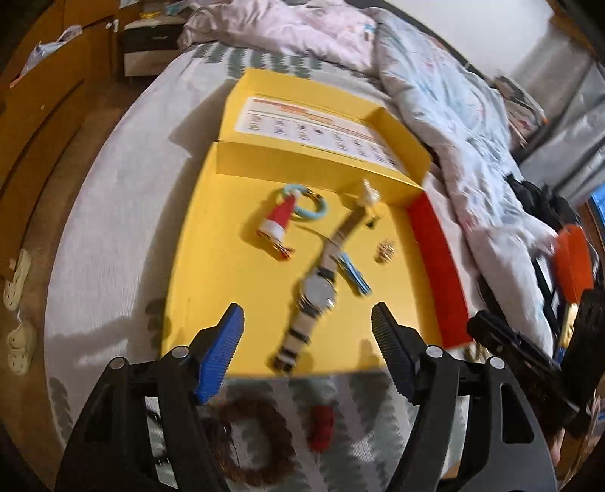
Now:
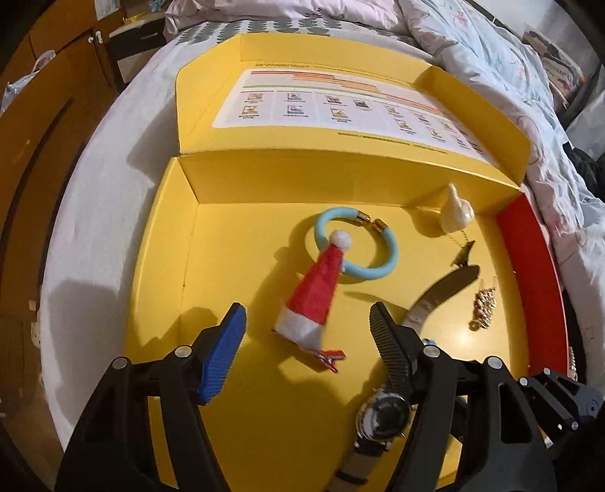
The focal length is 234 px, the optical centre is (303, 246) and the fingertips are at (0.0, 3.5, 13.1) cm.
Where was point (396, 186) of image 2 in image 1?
[331, 178]
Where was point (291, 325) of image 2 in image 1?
[268, 225]
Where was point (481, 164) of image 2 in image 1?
[391, 170]
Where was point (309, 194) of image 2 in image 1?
[281, 176]
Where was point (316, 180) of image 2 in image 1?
[286, 168]
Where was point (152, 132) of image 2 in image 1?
[187, 123]
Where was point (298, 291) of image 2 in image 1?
[272, 213]
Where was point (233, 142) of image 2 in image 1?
[247, 140]
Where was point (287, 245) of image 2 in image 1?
[266, 199]
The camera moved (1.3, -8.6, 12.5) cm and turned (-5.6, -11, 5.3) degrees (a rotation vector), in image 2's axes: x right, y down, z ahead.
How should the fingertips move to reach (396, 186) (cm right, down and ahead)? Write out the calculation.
Match in image 1: (331, 178)
Lens distortion: small
Without the rotation = (331, 178) rotated by (5.6, 11, -5.3) degrees = (372, 144)
Shift in y = 144 - 186 = -42 px
Pixels from centre = 144 - 246 = -102 px
Depth = (focal length · move down - pixels from centre · move ahead) / shift = (234 · (-8.6) - (-102) · 12.5) / (-42) = (-2012.4 - (-1275)) / (-42) = -737.4 / (-42) = 17.6 cm
Right of the camera ≈ 7.6 cm
Down from the camera ≈ -4.9 cm
From the fingertips = (right, down, depth) - fingertips = (7.6, -4.9, 17.6) - (0.0, 3.5, 13.1) = (7.6, -8.4, 4.5) cm
Would closing now pinch that exact spot? no
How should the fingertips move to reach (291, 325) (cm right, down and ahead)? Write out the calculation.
Match in image 1: (268, 225)
Lens distortion: small
Without the rotation = (268, 225) rotated by (5.6, 11, -5.3) degrees = (310, 203)
Shift in y = 203 - 325 = -122 px
Pixels from centre = 203 - 246 = -43 px
Depth = (focal length · move down - pixels from centre · move ahead) / shift = (234 · (-8.6) - (-43) · 12.5) / (-122) = (-2012.4 - (-537.5)) / (-122) = -1474.9 / (-122) = 12.1 cm
Right of the camera ≈ -0.6 cm
Down from the camera ≈ 4.2 cm
From the fingertips = (right, down, depth) - fingertips = (-0.6, 4.2, 12.1) - (0.0, 3.5, 13.1) = (-0.6, 0.7, -1.0) cm
Would closing now pinch that exact spot? yes
